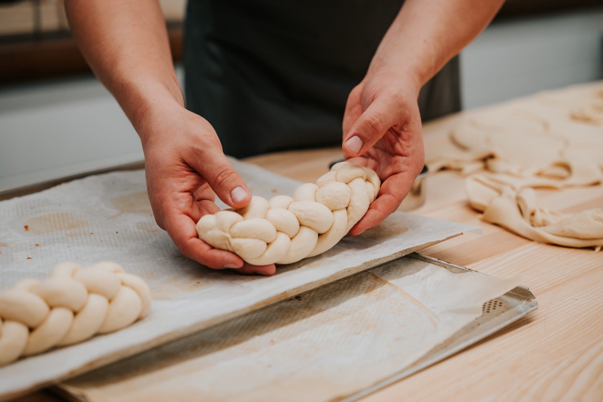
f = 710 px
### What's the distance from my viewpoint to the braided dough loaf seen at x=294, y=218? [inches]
approx. 28.8 in

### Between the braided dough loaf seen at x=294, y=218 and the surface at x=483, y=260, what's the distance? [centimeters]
approx. 23.5 cm

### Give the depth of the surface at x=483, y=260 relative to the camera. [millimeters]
approx. 814 mm

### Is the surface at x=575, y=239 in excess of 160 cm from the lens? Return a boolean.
false

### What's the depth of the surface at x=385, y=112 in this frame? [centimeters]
approx. 78.0 cm

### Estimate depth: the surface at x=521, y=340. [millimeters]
approx. 666 mm

